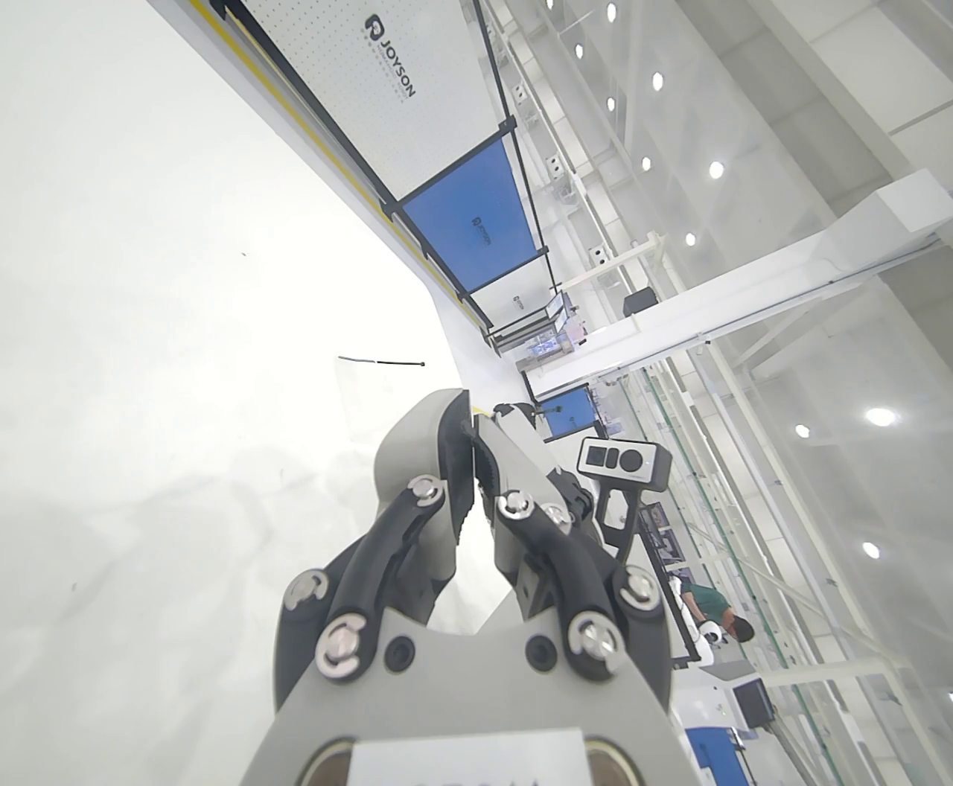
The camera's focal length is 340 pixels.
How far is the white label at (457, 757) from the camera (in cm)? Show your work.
True size ≈ 3.3 cm
Edges: (351, 757), (585, 757)
Size in the image = 585 − 351 = 234 px
Depth = focal length × true size ÷ size in the image = 340 × 3.3 ÷ 234 = 4.8 cm
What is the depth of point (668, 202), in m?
3.85
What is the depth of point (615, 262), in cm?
395.9
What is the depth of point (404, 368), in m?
0.47
